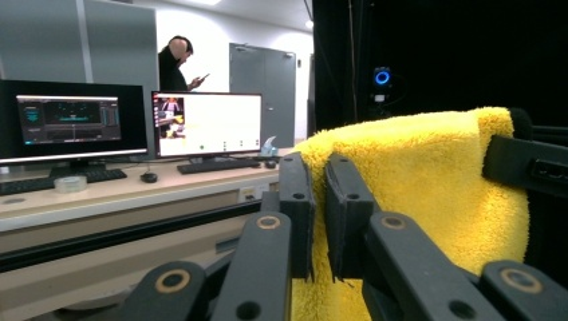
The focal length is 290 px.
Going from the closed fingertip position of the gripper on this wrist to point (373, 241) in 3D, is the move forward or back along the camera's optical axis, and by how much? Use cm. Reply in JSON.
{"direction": "back", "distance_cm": 4.3}

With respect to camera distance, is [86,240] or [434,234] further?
[86,240]

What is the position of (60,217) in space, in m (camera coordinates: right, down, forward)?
(-0.781, 0.198, 1.007)

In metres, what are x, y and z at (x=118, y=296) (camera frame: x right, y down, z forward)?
(-0.878, 0.718, 1.526)

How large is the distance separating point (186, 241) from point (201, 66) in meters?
3.729

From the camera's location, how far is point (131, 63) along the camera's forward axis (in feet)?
5.268

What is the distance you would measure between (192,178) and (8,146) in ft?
2.507

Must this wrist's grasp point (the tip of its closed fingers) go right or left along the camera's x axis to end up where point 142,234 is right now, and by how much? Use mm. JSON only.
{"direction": "left", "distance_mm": 448}

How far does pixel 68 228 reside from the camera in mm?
1035

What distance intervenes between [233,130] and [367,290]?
1.692 meters

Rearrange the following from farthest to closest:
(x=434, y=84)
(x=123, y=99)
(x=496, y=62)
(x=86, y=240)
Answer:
(x=123, y=99) → (x=434, y=84) → (x=496, y=62) → (x=86, y=240)

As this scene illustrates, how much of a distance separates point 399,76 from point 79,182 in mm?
1405

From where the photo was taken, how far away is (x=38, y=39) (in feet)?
4.549

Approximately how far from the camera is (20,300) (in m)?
1.033

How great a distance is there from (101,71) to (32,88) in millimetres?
361

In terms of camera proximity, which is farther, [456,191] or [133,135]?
[133,135]

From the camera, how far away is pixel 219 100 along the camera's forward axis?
1.644 metres

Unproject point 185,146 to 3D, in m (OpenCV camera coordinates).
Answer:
(-0.548, -0.080, 1.611)

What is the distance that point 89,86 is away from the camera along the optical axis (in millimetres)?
1352

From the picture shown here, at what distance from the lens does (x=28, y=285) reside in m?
1.038

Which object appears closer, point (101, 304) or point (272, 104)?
point (101, 304)

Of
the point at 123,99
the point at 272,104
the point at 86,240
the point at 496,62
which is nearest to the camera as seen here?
the point at 86,240

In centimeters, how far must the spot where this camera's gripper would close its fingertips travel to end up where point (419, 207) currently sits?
7.1

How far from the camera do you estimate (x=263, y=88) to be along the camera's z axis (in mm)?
5133

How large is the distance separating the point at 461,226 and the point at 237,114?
1629mm

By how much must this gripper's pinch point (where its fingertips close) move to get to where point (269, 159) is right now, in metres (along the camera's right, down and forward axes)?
(-0.095, -0.013, 1.601)

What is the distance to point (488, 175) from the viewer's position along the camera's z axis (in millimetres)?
151
